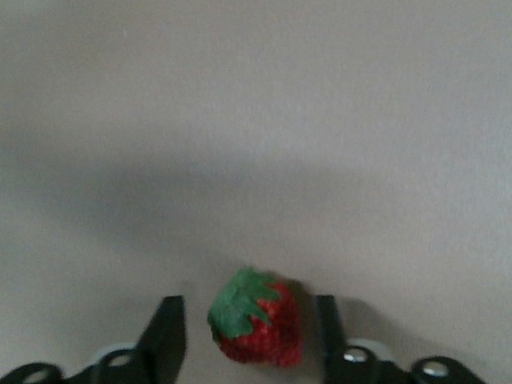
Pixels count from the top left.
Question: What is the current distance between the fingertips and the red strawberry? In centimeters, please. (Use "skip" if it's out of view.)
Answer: Roughly 1.7 centimetres.

